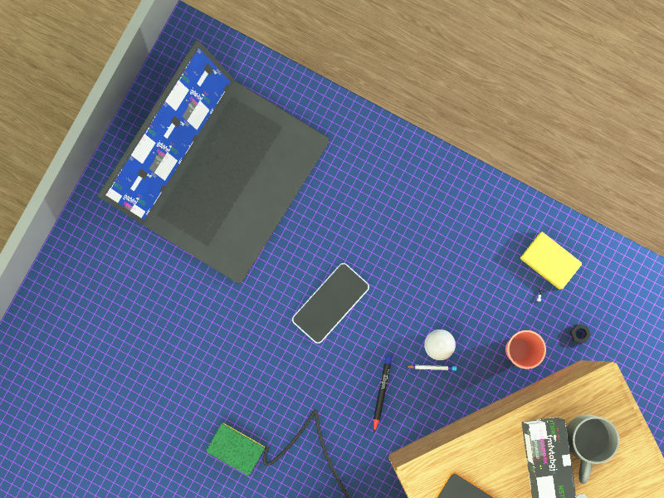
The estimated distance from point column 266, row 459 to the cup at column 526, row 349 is 0.5m.
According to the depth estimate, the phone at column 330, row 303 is 2.5m from the camera.
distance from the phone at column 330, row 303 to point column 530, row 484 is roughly 0.5m
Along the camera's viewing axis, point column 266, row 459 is 2.5m out.
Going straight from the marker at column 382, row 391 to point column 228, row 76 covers 0.6m.
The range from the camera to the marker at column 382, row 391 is 2.5m.
